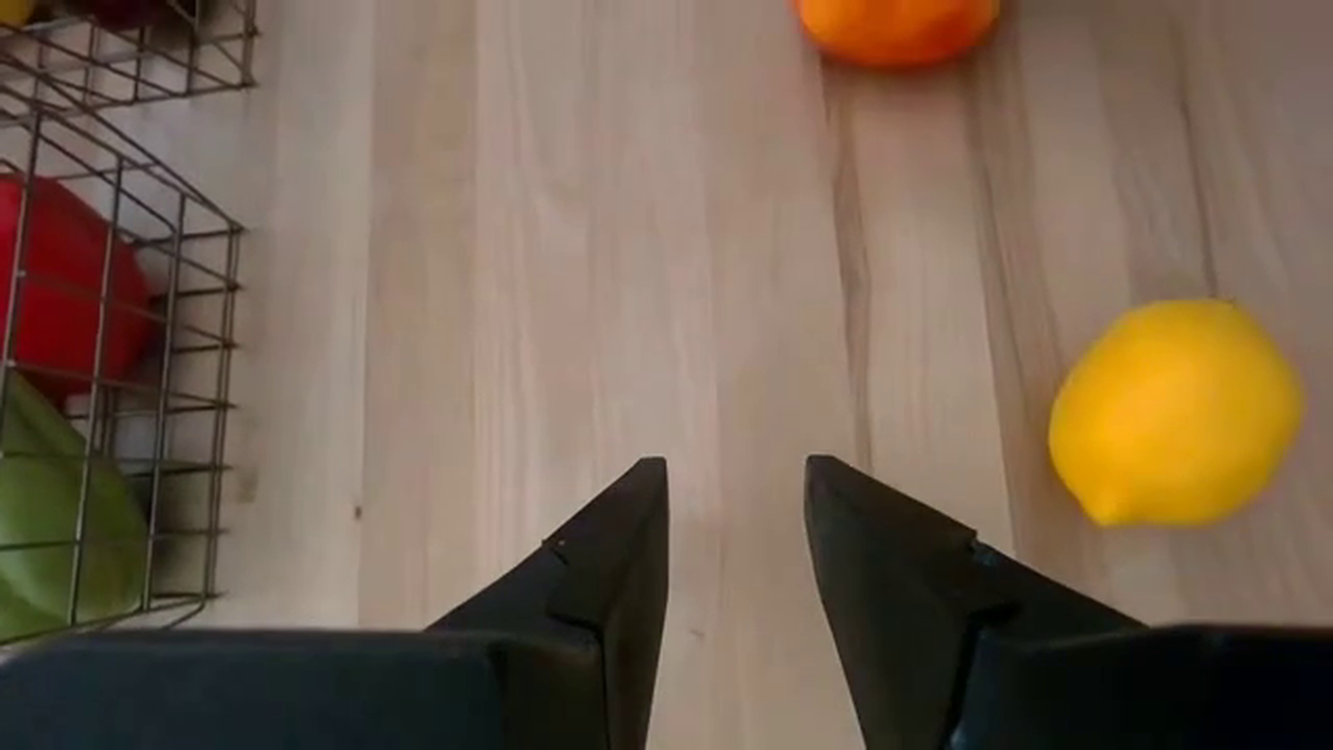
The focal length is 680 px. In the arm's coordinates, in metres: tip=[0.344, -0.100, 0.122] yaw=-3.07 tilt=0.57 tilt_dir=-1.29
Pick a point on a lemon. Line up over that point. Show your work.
Lemon: pixel (1177, 403)
Where the gripper would land: (752, 513)
Offset right in the picture ≈ 0.112 m
Offset up in the picture ≈ 0.026 m
Picture right, in the arm's axes = (cos(yaw), sin(yaw)) = (cos(-3.07), sin(-3.07)) = (-0.997, -0.072)
Picture up, in the arm's axes = (-sin(yaw), cos(yaw)) = (0.072, -0.997)
Move = offset right * picture right + offset up * picture up = 0.112 * (-0.997, -0.072) + 0.026 * (0.072, -0.997) = (-0.110, -0.034) m
New position = tip + move = (0.344, -0.100) + (-0.110, -0.034) = (0.234, -0.134) m
Length of the move = sqrt((-0.110)^2 + (-0.034)^2) = 0.115 m
Lined up to begin with (within 0.02 m)? 0.115 >= 0.02, so no
